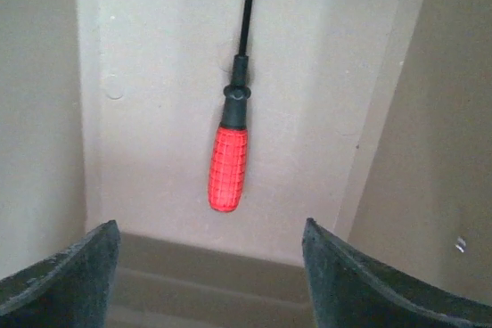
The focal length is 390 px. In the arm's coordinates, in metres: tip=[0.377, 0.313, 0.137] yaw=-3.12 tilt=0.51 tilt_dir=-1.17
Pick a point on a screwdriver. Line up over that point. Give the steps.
Screwdriver: pixel (228, 164)
Spot straight below the gripper: (243, 150)
Offset right in the picture: about -0.008 m
Offset up in the picture: about -0.009 m
Picture right, in the arm's axes = (cos(yaw), sin(yaw)) = (cos(-3.12), sin(-3.12)) = (-1.000, -0.022)
Picture up, in the arm's axes = (-sin(yaw), cos(yaw)) = (0.022, -1.000)
Move = offset right * picture right + offset up * picture up = -0.008 * (-1.000, -0.022) + (-0.009) * (0.022, -1.000) = (0.008, 0.009) m
New position = tip + move = (0.377, 0.313) + (0.008, 0.009) = (0.385, 0.322) m
Length of the move = sqrt(0.008^2 + 0.009^2) = 0.012 m
Lined up already (within 0.02 m)? 0.012 < 0.02, so yes
